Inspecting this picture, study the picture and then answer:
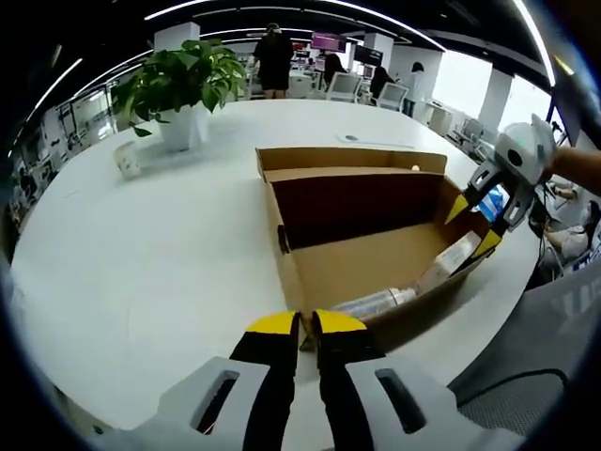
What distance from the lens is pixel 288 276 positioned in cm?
14.5

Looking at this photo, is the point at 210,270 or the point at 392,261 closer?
the point at 210,270

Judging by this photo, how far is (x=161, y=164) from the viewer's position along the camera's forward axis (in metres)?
0.388

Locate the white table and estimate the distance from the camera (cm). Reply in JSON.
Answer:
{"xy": [141, 263], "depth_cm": 20.8}

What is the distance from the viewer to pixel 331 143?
50.8 cm

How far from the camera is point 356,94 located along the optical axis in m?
2.286

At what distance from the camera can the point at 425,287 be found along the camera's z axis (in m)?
0.195

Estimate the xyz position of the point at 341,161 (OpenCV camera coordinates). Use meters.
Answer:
(0.067, -0.125, 0.379)

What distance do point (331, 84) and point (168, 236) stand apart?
2.602 metres

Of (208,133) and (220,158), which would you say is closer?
(220,158)

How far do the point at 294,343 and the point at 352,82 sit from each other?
286.2cm

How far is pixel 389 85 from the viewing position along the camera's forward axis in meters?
2.192

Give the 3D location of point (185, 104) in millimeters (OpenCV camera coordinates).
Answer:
(-284, -277, 335)

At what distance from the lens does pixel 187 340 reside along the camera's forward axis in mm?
157

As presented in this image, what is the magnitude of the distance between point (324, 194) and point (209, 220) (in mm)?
178

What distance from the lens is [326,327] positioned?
3.45 inches

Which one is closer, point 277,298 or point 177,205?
point 277,298

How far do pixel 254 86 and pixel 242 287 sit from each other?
3.123 m
